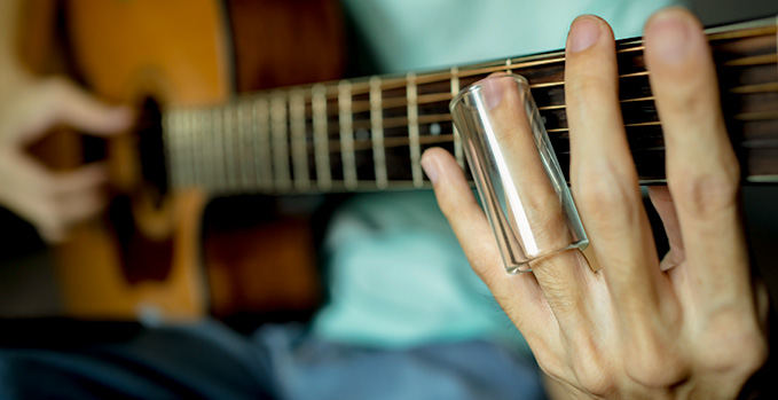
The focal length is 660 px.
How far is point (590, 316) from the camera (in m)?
0.201
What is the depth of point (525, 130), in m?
0.185
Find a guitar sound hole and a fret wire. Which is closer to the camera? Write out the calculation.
Guitar sound hole: pixel (152, 151), depth ~ 48.8 cm
Fret wire: pixel (414, 132), depth ~ 26.2 cm
Comparison: 26.2 < 48.8
Answer: fret wire
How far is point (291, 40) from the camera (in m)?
0.453
